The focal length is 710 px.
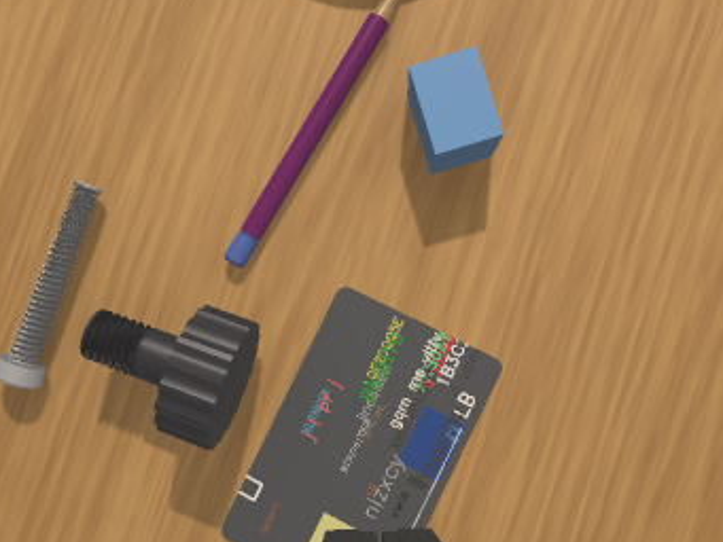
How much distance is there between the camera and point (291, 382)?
21.7 cm

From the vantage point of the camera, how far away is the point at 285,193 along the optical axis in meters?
0.217

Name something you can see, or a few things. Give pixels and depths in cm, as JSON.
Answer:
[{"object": "pen", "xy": [312, 130], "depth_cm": 21.6}, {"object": "card", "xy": [361, 435], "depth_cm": 21.4}, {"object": "bolt", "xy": [194, 367], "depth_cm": 18.0}, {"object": "block", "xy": [454, 111], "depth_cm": 19.7}]

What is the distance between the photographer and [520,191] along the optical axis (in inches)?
8.63

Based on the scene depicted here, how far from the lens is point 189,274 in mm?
221

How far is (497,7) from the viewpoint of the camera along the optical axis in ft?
0.737

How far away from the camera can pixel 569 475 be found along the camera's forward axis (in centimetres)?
21.1

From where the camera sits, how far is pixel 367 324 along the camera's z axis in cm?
21.7
